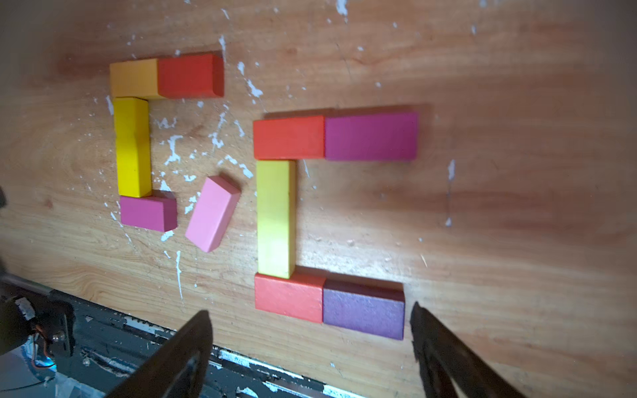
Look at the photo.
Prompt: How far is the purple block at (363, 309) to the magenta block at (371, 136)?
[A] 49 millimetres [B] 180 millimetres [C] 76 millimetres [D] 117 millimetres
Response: [D]

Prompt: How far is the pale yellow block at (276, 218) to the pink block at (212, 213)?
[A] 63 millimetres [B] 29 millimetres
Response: [A]

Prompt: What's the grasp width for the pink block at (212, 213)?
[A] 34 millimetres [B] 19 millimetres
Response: [A]

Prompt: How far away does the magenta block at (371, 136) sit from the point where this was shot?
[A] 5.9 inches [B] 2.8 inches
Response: [A]

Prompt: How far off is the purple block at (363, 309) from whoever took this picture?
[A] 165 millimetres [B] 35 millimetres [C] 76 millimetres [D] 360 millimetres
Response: [A]

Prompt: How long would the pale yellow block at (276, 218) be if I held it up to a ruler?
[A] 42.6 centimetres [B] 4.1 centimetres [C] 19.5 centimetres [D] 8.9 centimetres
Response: [D]

